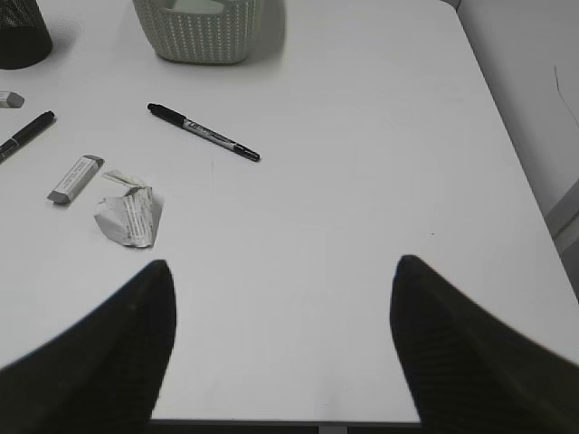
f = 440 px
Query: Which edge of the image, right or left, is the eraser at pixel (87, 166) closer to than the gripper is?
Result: left
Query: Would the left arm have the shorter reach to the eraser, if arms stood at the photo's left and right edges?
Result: yes
